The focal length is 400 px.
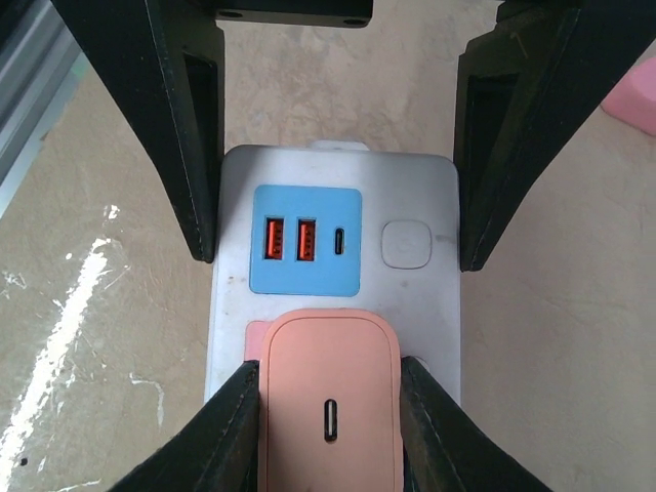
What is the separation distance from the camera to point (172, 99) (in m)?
0.090

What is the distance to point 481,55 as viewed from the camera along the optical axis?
0.125 m

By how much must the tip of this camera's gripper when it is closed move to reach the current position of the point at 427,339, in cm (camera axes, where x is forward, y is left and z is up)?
(2.6, -3.0, 0.4)

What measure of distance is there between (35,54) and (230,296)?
0.255m

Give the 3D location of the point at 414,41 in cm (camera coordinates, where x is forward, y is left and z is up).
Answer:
(31.3, -6.8, 15.9)

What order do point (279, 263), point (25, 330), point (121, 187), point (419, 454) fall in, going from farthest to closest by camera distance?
point (121, 187)
point (25, 330)
point (279, 263)
point (419, 454)

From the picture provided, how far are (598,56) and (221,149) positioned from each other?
0.105 metres

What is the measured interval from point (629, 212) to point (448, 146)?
15.0 cm

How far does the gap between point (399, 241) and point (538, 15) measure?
0.068 m

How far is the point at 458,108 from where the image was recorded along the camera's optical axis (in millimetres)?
138

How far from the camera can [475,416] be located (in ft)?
0.743

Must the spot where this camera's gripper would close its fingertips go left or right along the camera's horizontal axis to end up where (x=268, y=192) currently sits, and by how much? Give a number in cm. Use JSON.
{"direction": "left", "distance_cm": 1.9}

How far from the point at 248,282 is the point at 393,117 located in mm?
204

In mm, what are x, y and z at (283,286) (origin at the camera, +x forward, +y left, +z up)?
(121, 14, -13)

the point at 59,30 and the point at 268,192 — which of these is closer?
the point at 268,192

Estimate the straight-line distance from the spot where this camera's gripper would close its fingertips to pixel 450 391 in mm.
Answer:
45

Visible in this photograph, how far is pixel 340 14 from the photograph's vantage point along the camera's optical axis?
0.124 metres

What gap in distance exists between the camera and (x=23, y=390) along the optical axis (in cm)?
18.8

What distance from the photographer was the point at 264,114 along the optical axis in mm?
264

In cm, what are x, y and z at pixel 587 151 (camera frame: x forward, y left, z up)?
(31.2, -20.4, 7.3)

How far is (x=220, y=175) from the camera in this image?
0.126 metres

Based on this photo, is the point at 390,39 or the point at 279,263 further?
the point at 390,39

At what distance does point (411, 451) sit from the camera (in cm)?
7.8

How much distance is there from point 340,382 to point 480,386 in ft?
0.613

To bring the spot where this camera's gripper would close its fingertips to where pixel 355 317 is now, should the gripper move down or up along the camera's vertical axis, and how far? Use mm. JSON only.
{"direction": "up", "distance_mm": 19}

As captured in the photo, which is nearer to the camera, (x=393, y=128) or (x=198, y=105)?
(x=198, y=105)

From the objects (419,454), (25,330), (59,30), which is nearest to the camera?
(419,454)
